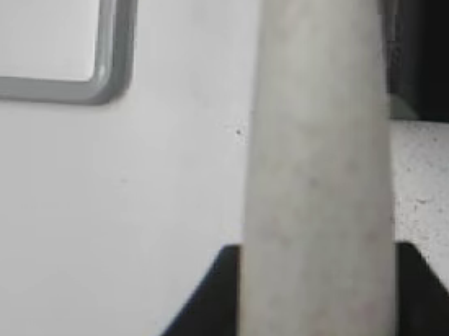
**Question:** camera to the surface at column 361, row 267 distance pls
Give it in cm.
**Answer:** 8.7 cm

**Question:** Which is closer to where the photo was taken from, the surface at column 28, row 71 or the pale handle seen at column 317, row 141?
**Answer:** the pale handle seen at column 317, row 141

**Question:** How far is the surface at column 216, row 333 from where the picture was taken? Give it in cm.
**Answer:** 9.2 cm

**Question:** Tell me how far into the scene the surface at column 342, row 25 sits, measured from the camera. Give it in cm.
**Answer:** 9.3 cm

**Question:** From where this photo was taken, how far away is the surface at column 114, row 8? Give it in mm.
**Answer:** 304 mm

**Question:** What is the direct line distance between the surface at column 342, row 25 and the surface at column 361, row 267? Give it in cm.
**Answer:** 2.9 cm

